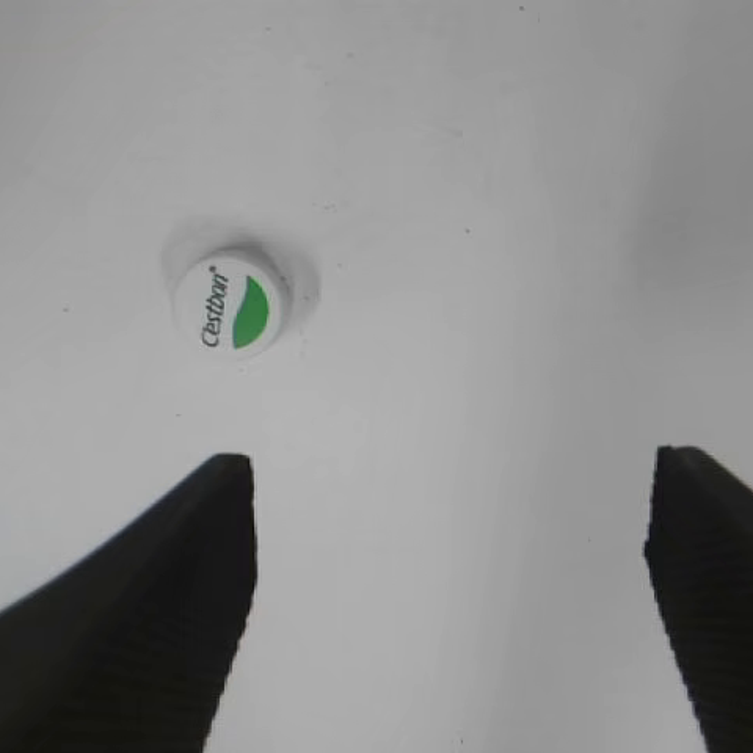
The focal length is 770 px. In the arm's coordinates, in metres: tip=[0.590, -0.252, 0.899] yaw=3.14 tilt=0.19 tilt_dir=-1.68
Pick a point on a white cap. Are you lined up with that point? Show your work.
White cap: pixel (231, 298)
Where the gripper would land: (444, 341)
Gap right in the image ≈ -0.059 m
Gap up in the image ≈ 0.016 m
Image right, in the arm's axes = (cos(yaw), sin(yaw)) = (cos(3.14), sin(3.14)) = (-1.000, 0.002)
Image up, in the arm's axes = (-sin(yaw), cos(yaw)) = (-0.002, -1.000)
Move = gap right · image right + gap up · image up = -0.059 · (-1.000, 0.002) + 0.016 · (-0.002, -1.000) = (0.059, -0.016) m
Target = tip + move = (0.590, -0.252) + (0.059, -0.016) = (0.649, -0.268) m
Distance to move = √(0.059² + (-0.016)²) = 0.061 m
Lined up (within 0.02 m)? 0.061 ≥ 0.02, so no
